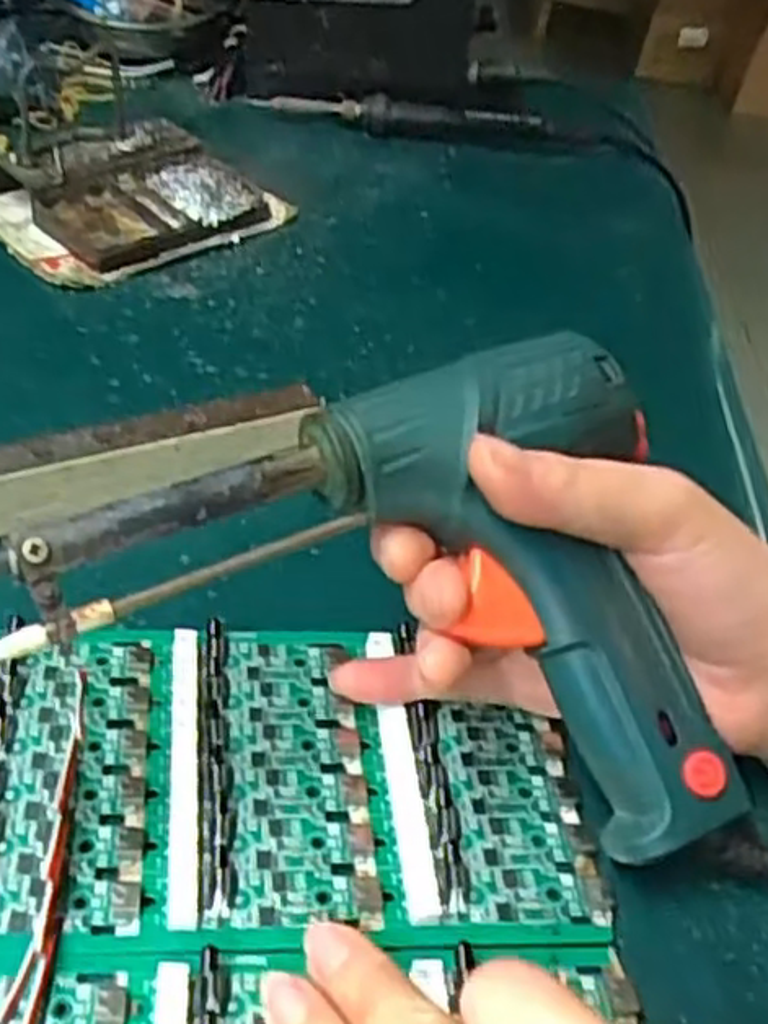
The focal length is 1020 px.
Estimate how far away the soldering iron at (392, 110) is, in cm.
66.0
